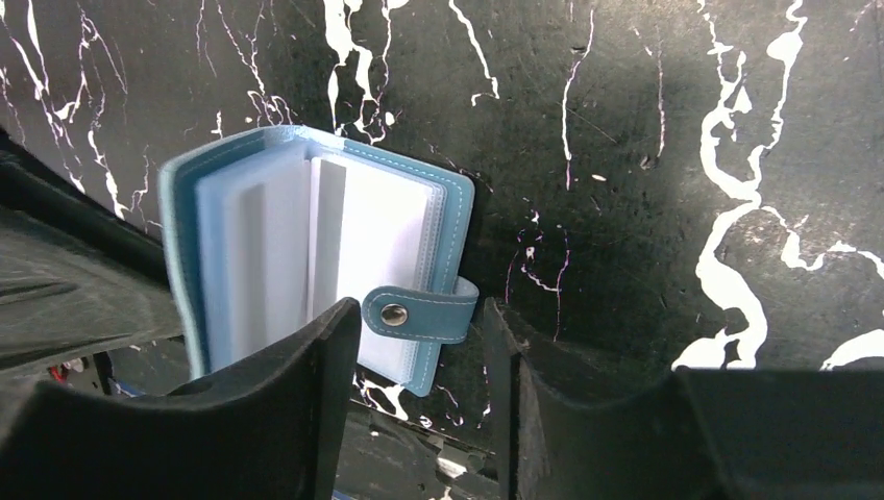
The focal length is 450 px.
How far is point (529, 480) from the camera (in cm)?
8.0
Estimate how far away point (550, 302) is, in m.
0.171
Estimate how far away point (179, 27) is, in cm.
19.7
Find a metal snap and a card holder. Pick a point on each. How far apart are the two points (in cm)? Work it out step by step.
Metal snap: at (394, 313), depth ≈ 15.9 cm
Card holder: at (249, 207), depth ≈ 13.9 cm
Offset across the image ≈ 5.5 cm
Depth offset = 15.9 - 13.9 = 2.0 cm
Distance = √(offset across the image² + depth offset²) = √(5.5² + 2.0²) = 5.9 cm
